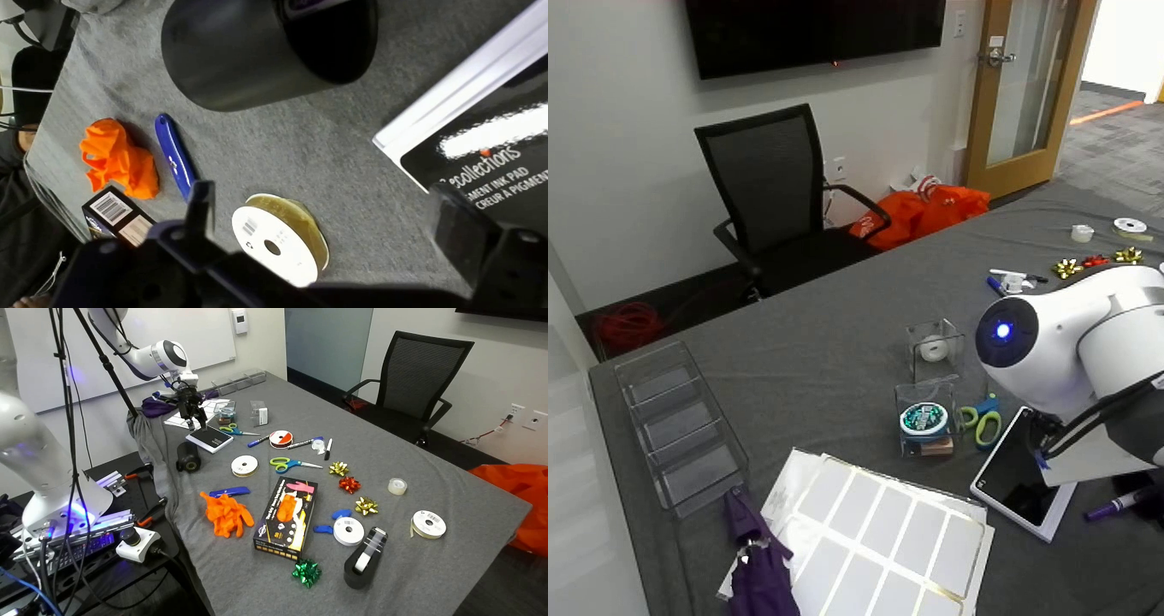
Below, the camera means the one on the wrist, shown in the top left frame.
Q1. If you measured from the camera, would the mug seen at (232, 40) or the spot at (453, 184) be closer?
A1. The mug seen at (232, 40) is closest.

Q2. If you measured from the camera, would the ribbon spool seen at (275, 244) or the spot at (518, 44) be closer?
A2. The spot at (518, 44) is closest.

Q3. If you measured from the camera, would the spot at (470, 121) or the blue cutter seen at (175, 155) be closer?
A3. The spot at (470, 121) is closest.

